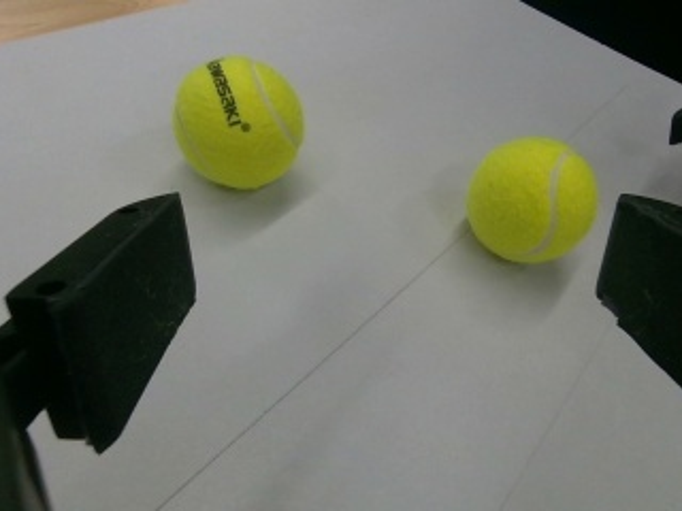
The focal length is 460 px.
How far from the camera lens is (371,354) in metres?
0.21

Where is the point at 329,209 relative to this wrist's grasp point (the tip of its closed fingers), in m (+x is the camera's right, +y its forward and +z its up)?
(-0.017, 0.155, 0.021)

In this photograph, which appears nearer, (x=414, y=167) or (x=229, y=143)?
(x=229, y=143)

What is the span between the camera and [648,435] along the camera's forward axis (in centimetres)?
20.5

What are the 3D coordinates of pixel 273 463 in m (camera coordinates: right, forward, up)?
(-0.025, 0.176, -0.079)

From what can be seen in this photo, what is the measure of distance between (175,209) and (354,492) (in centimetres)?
13.4

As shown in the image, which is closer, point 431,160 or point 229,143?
point 229,143

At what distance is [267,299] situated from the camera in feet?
0.72

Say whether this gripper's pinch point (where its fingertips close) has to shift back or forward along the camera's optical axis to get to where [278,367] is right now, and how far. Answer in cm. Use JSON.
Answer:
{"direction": "forward", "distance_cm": 9.3}

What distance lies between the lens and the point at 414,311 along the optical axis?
0.749ft

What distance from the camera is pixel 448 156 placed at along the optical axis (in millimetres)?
310

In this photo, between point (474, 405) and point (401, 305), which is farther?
point (401, 305)

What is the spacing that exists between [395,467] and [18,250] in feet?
0.63

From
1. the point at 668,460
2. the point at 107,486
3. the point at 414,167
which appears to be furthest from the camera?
the point at 414,167

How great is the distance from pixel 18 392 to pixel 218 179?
0.610 feet

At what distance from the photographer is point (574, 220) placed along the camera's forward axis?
0.21 m

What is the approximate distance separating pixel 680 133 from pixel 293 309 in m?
0.29

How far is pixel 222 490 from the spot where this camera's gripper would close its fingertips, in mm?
120

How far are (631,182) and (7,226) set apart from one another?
387 mm

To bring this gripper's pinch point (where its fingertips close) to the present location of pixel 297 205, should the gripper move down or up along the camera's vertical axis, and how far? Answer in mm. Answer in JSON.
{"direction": "up", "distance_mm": 23}

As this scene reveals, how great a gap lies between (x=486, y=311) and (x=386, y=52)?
0.832 ft

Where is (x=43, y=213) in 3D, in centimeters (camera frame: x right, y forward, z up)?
(-14.5, 23.3, 2.0)

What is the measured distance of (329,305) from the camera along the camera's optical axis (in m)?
0.22

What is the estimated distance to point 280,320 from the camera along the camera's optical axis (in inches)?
8.45

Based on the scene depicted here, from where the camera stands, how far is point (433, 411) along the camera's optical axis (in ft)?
0.65

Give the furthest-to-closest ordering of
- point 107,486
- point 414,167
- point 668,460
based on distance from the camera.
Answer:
point 414,167 → point 668,460 → point 107,486

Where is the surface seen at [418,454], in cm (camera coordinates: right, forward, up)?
(3.2, 18.5, -8.1)
